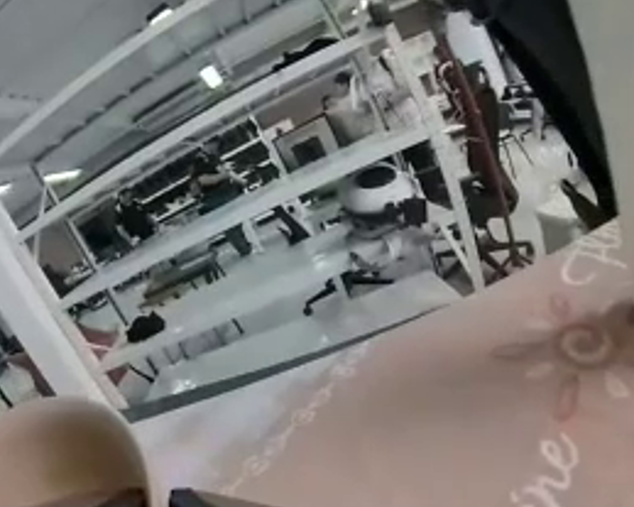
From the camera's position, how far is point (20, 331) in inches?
56.31

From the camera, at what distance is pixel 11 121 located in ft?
8.742

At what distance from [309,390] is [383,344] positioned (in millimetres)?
71

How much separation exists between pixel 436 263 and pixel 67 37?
3.196 metres

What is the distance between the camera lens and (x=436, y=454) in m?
0.193

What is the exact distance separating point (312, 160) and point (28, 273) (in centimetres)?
171.4

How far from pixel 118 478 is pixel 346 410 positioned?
17.9cm

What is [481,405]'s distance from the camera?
8.47 inches

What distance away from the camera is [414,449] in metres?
0.201

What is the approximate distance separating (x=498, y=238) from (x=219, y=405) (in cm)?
233.6

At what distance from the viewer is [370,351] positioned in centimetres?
30.6

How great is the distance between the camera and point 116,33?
9.164 ft

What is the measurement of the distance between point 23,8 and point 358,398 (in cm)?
294.5

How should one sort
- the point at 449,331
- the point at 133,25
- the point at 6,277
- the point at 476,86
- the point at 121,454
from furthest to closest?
the point at 133,25 → the point at 476,86 → the point at 6,277 → the point at 449,331 → the point at 121,454

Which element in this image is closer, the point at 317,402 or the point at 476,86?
the point at 317,402

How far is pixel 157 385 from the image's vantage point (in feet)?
7.015

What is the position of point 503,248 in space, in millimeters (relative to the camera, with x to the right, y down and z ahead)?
(1065, -45, 2221)

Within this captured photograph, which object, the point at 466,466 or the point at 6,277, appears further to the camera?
the point at 6,277

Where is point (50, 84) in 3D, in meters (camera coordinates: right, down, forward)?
(-2.402, -1.788, 2.851)

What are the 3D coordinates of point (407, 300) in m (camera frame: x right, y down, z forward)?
(0.502, 0.246, 2.145)

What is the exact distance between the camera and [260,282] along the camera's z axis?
1.876 metres

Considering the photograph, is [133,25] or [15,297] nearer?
[15,297]

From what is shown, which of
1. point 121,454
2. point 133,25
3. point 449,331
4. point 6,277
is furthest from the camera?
point 133,25
